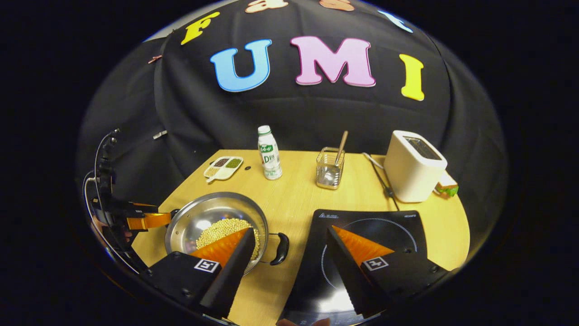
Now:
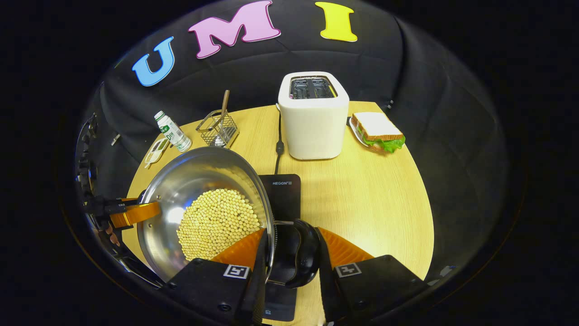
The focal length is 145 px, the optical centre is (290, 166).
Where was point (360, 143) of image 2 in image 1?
[435, 191]
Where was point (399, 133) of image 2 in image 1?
[455, 183]
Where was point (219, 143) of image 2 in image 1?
[331, 180]
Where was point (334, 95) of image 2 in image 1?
[439, 158]
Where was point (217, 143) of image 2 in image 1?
[328, 179]
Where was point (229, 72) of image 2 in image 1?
[323, 110]
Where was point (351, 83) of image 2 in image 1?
hidden
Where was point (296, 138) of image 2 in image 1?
[414, 185]
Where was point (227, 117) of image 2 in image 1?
[340, 156]
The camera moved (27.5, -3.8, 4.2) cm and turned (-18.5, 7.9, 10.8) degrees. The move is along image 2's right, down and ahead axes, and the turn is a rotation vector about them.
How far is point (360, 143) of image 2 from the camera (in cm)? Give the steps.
Same point in image 1: (435, 191)
Lens distortion: too large to triangulate
Depth by eye ≈ 34.2 cm
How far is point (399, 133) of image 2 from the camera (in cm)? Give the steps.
Same point in image 1: (455, 183)
Lens distortion: too large to triangulate
Depth by eye ≈ 27.2 cm
